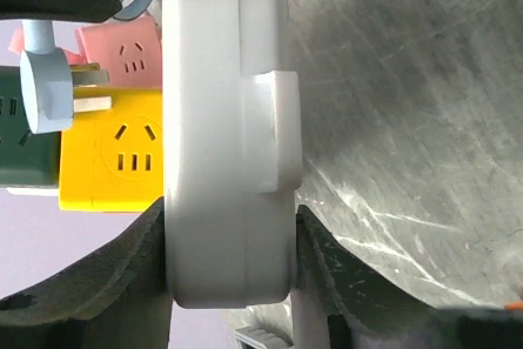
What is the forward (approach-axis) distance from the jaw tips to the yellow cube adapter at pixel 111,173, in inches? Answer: Looks like 2 in.
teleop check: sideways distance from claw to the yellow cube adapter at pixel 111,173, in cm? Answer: Around 6 cm left.
